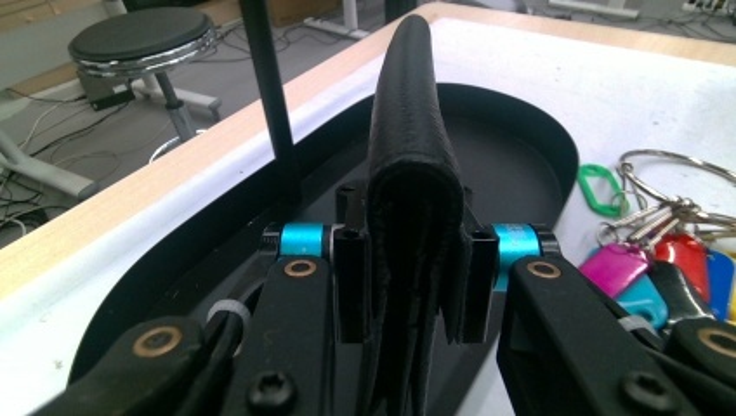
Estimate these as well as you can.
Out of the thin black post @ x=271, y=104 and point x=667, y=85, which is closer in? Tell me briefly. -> It's the thin black post @ x=271, y=104.
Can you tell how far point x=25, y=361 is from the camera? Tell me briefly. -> I'd estimate 17.9 centimeters.
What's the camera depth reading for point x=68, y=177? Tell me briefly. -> Somewhere near 123.6 centimeters.
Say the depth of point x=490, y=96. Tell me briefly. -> That's 27.6 centimeters.
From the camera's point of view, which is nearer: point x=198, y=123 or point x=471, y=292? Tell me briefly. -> Point x=471, y=292 is the nearer one.
